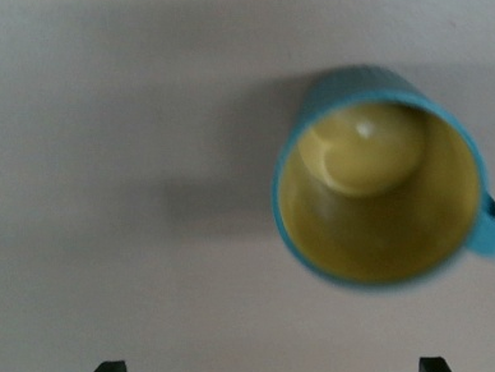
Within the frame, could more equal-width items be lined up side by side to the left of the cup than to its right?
yes

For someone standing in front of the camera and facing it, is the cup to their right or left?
left

